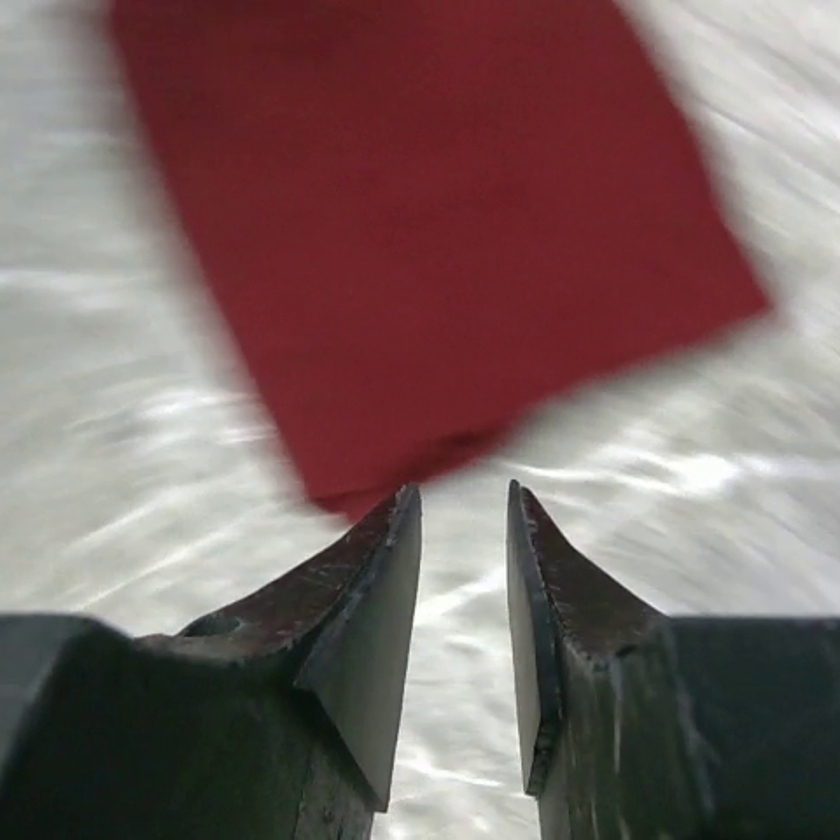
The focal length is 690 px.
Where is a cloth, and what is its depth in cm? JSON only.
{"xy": [447, 209], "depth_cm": 27.8}
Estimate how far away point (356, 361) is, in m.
0.29
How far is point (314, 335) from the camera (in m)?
0.30
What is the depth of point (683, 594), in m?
0.28
